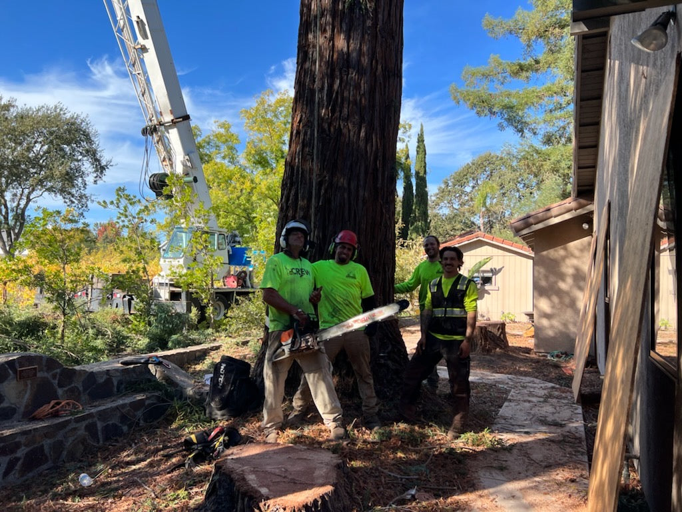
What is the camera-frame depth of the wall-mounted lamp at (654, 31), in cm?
237.9
